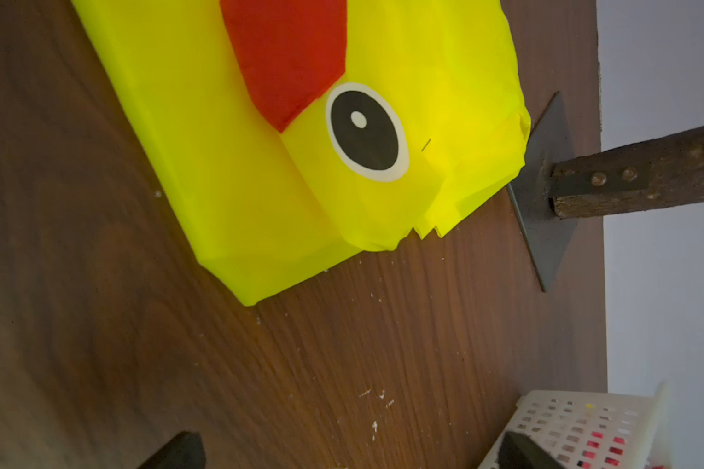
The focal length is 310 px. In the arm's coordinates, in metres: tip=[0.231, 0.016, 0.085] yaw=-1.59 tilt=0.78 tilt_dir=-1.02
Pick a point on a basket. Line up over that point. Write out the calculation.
Basket: pixel (603, 434)
Where the gripper would land: (253, 360)
Offset right in the picture ≈ 0.232 m
Offset up in the picture ≈ -0.086 m
Picture right, in the arm's axes = (cos(yaw), sin(yaw)) = (cos(-1.59), sin(-1.59)) = (-0.019, -1.000)
Picture up, in the arm's axes = (-sin(yaw), cos(yaw)) = (1.000, -0.019)
Move = offset right × picture right + offset up × picture up = 0.232 × (-0.019, -1.000) + (-0.086) × (1.000, -0.019) = (-0.090, -0.230) m
New position = tip + move = (0.231, 0.016) + (-0.090, -0.230) = (0.141, -0.214) m
Distance to move = √((-0.090)² + (-0.230)²) = 0.247 m
Lined up to begin with (within 0.02 m)? 0.247 ≥ 0.02, so no
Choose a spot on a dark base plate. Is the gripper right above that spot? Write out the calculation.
Dark base plate: pixel (548, 233)
Where the gripper would land: (253, 360)
Offset right in the picture ≈ 0.318 m
Offset up in the picture ≈ 0.055 m
Picture right, in the arm's axes = (cos(yaw), sin(yaw)) = (cos(-1.59), sin(-1.59)) = (-0.019, -1.000)
Picture up, in the arm's axes = (-sin(yaw), cos(yaw)) = (1.000, -0.019)
Move = offset right × picture right + offset up × picture up = 0.318 × (-0.019, -1.000) + 0.055 × (1.000, -0.019) = (0.049, -0.319) m
New position = tip + move = (0.231, 0.016) + (0.049, -0.319) = (0.280, -0.303) m
Distance to move = √(0.049² + (-0.319)²) = 0.323 m
Lined up (within 0.02 m)? 0.323 ≥ 0.02, so no
